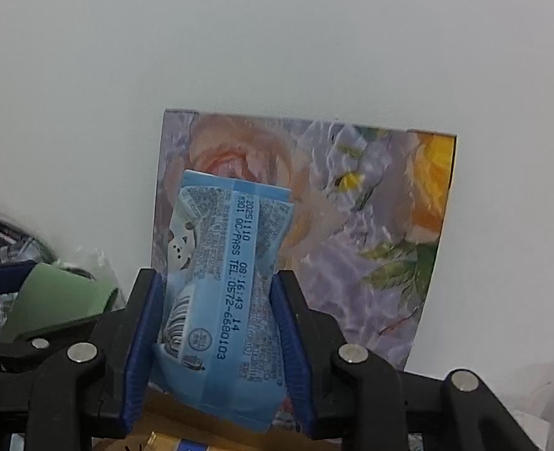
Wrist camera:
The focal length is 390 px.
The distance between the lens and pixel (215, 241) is 108 mm.
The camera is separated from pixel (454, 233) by 341 mm.
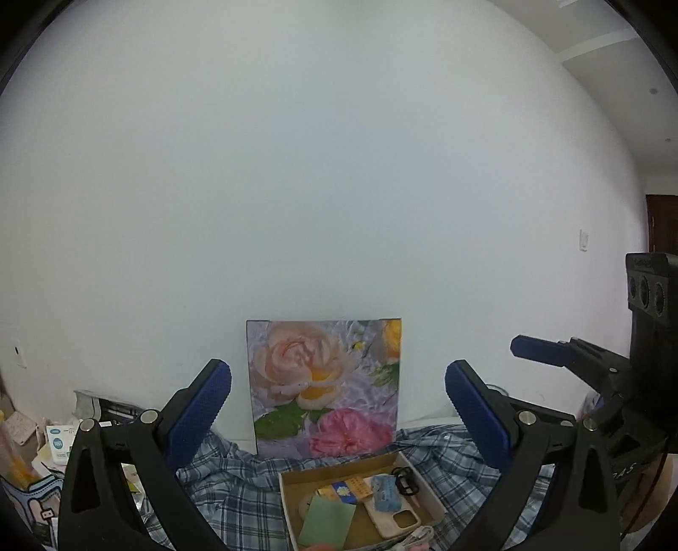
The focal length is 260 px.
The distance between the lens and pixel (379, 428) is 475 mm.
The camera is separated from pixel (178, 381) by 431 mm.
